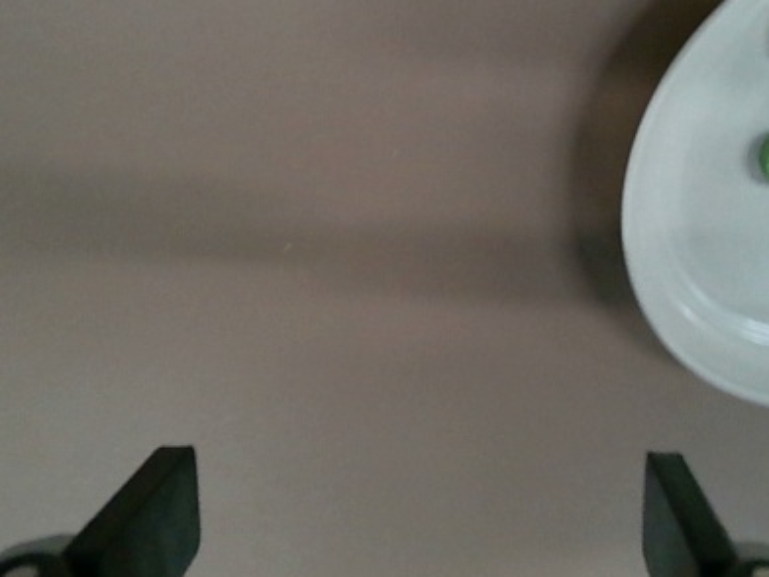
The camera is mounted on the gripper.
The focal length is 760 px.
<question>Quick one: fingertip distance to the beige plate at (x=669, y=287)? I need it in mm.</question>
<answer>The beige plate at (x=669, y=287) is 162 millimetres away.</answer>
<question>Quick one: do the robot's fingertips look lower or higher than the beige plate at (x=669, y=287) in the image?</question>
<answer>The robot's fingertips are lower in the image.</answer>
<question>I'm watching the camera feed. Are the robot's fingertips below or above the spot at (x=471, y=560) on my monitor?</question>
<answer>In the frame, the robot's fingertips are above the spot at (x=471, y=560).</answer>
